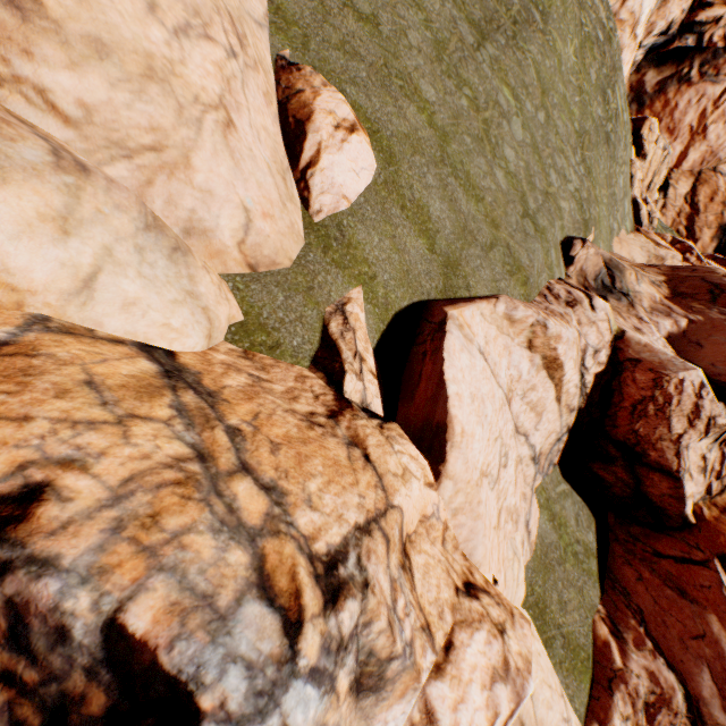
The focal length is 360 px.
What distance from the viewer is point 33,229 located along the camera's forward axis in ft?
11.0

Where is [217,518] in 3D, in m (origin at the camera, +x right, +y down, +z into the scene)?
(-1.11, 1.19, 2.77)

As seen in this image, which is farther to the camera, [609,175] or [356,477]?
[609,175]

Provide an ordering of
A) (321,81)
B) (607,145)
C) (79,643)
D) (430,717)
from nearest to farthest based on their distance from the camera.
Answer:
(79,643), (430,717), (321,81), (607,145)

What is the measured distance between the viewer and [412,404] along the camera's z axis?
25.9ft

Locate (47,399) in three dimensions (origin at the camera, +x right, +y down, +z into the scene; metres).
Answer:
(-2.48, 0.29, 2.85)

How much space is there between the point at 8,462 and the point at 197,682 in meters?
1.82

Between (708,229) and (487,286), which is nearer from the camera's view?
(487,286)

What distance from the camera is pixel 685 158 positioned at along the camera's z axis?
148ft

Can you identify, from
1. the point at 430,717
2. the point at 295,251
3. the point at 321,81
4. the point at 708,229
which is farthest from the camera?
the point at 708,229

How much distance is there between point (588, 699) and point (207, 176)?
50.5ft

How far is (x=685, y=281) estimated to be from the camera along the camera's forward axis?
1811 centimetres

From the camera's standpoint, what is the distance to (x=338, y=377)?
20.6 feet

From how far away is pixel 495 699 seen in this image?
13.0 ft

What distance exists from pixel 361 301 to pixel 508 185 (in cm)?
923

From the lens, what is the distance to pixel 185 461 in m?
3.10

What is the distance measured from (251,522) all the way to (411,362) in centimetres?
589

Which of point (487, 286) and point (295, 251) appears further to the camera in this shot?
point (487, 286)

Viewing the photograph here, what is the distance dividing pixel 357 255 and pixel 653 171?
43.3 meters

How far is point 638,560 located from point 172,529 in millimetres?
15762

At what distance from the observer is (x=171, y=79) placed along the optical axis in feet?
17.8

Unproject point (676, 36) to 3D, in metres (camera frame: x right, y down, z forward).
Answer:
(30.30, -31.50, 35.06)

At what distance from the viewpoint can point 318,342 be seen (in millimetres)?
6770
